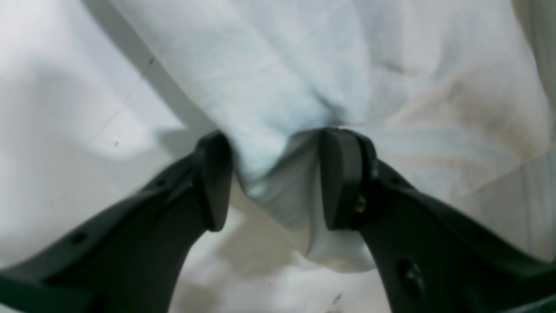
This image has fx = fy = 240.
How far away does the spot at pixel (x=116, y=128) sit from the point where this was shot?
A. 11 centimeters
B. 6 centimeters
-> A
Say the depth of the spot at pixel (x=388, y=234).
A. 3 centimeters
B. 5 centimeters
C. 8 centimeters
-> C
Checking: how far is the spot at pixel (x=426, y=242) from the spot at pixel (x=108, y=115)?
A. 9 centimeters
B. 14 centimeters
-> B
What depth would a depth sensor at the camera report for the spot at pixel (x=72, y=116)?
A. 17 centimeters
B. 11 centimeters
-> B
